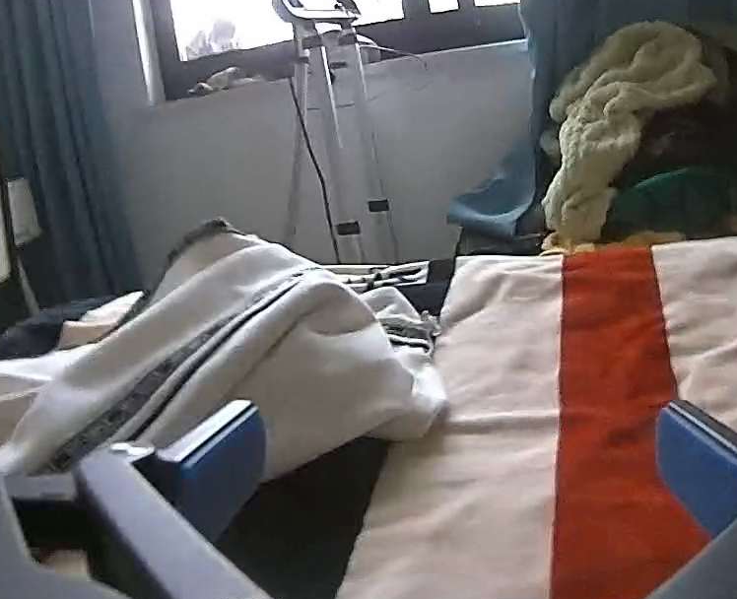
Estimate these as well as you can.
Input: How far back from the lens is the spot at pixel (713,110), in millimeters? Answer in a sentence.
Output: From where the picture was taken, the spot at pixel (713,110) is about 1327 millimeters away.
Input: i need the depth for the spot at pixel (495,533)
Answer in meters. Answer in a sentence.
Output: Relative to the camera, the spot at pixel (495,533) sits at a depth of 0.387 meters.
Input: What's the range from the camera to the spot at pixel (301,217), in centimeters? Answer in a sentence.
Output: The spot at pixel (301,217) has a depth from the camera of 200.0 centimeters.
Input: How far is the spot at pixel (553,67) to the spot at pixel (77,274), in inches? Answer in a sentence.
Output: The spot at pixel (553,67) and the spot at pixel (77,274) are 57.5 inches apart.
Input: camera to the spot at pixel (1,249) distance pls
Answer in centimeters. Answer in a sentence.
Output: Along the camera's viewing axis, the spot at pixel (1,249) is 164.7 centimeters out.
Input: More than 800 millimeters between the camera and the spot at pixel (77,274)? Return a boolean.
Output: True
